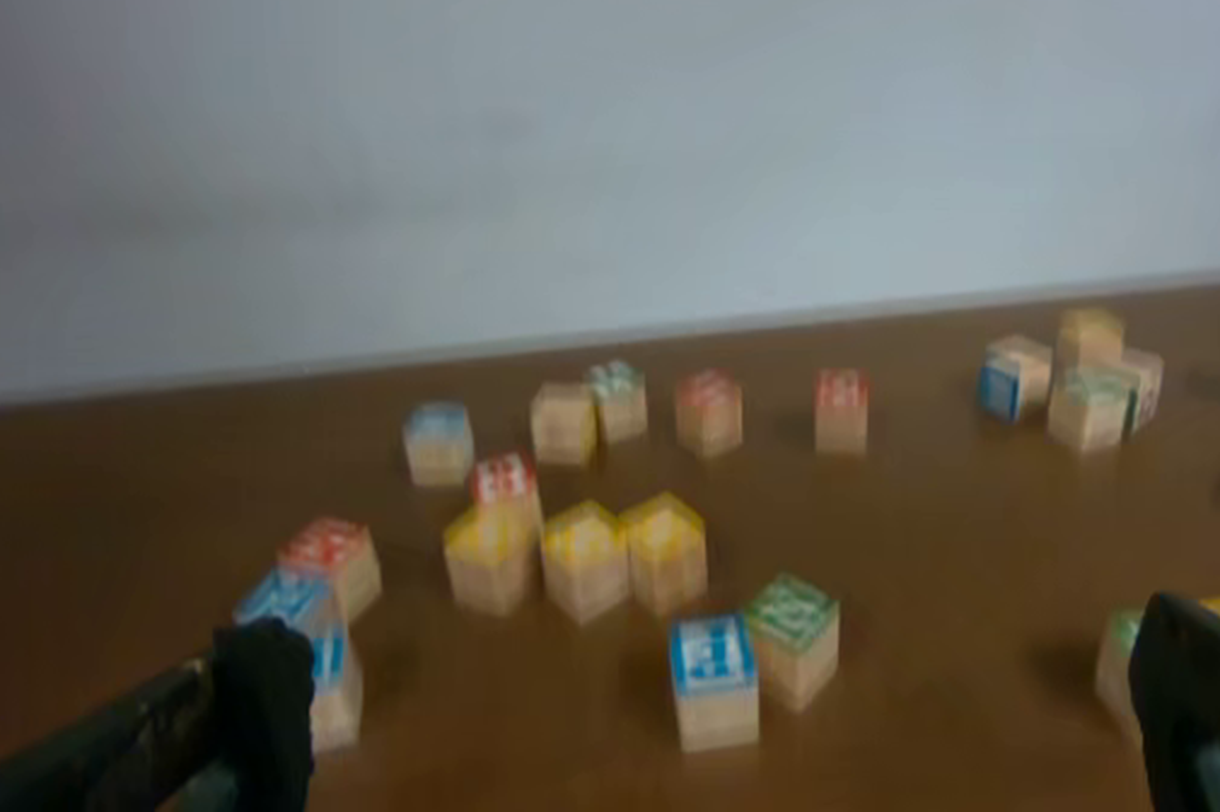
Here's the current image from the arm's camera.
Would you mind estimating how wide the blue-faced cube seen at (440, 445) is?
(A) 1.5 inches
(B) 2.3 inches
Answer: A
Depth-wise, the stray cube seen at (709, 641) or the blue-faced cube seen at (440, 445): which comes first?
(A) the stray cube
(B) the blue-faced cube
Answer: A
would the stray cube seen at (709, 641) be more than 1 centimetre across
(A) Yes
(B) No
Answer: A
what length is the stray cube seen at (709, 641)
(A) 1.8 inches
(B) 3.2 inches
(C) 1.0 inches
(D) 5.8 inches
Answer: A
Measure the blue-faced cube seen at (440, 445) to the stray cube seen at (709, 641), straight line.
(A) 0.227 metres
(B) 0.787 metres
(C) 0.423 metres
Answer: A
